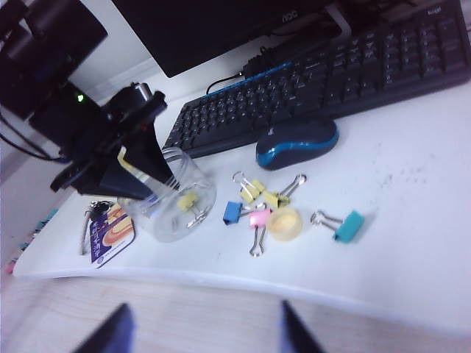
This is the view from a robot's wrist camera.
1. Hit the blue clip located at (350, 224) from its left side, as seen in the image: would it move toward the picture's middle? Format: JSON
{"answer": "no"}
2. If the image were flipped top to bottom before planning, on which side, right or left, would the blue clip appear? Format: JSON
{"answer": "right"}
